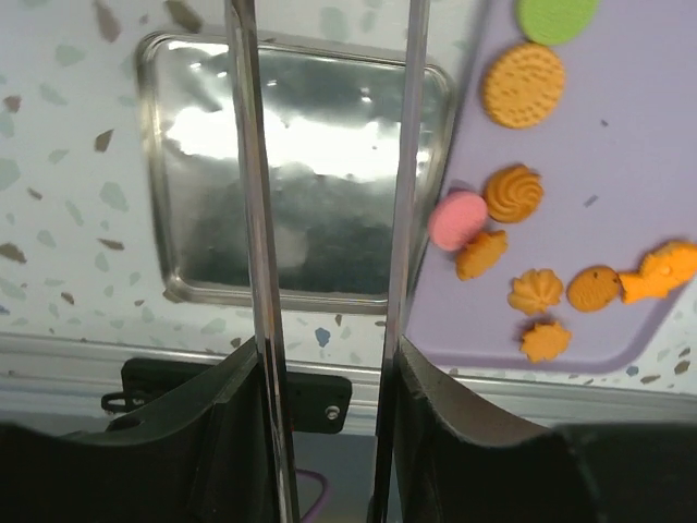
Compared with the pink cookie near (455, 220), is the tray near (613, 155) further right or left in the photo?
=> Right.
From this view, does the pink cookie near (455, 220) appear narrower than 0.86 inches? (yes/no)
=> No.
